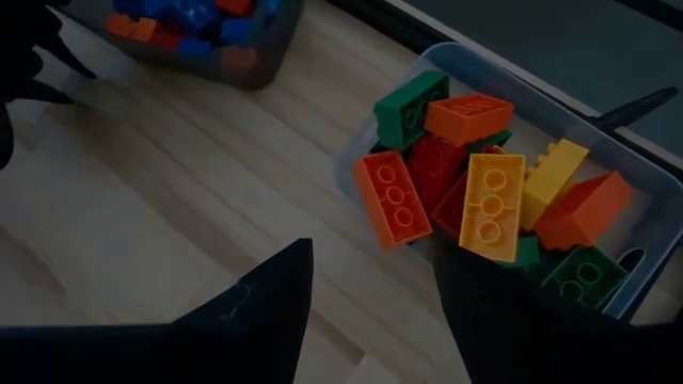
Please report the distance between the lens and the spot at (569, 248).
8.7 inches

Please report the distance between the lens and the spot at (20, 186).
14.2 inches

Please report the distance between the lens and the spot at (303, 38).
14.0 inches

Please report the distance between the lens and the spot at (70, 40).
15.4 inches

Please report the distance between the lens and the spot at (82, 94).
14.8 inches

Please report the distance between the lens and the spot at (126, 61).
14.8 inches

